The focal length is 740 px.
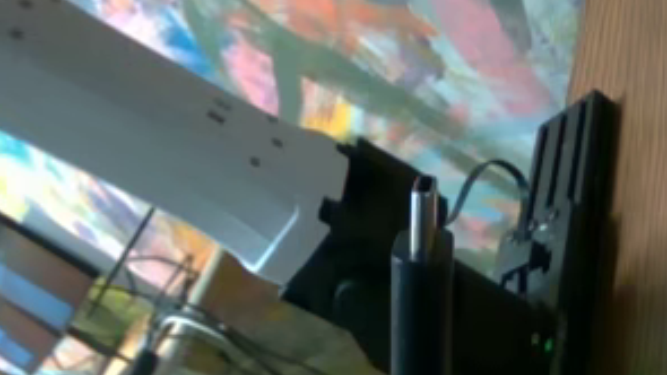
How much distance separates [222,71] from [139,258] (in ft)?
2.31

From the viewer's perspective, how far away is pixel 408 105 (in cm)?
116.8

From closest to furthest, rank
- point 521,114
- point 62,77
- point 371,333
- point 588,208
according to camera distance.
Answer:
point 62,77 < point 371,333 < point 588,208 < point 521,114

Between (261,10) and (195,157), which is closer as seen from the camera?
(195,157)

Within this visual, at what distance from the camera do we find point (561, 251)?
421 mm

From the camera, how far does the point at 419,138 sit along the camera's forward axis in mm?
1225

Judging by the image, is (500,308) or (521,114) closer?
(500,308)

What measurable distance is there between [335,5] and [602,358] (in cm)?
76.2

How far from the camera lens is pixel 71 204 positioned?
1948 millimetres

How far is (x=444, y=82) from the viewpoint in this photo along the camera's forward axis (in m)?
1.10

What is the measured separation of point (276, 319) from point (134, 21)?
0.72m

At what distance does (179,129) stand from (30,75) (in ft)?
0.20

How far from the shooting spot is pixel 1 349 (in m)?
2.47

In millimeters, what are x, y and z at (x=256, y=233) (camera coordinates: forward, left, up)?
(329, 33, -20)

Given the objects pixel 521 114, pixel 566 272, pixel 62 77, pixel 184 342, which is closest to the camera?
pixel 62 77

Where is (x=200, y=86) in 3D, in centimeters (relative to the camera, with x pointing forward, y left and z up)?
(33.1, 5.8, 4.5)

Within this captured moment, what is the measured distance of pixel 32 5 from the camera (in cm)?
30.5

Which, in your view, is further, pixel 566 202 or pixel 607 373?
pixel 566 202

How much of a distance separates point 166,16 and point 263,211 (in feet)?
3.07

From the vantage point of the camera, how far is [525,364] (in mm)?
376

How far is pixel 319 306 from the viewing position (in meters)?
0.34

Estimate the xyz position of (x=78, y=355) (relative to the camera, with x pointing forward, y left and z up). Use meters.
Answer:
(2.743, 0.915, -0.609)
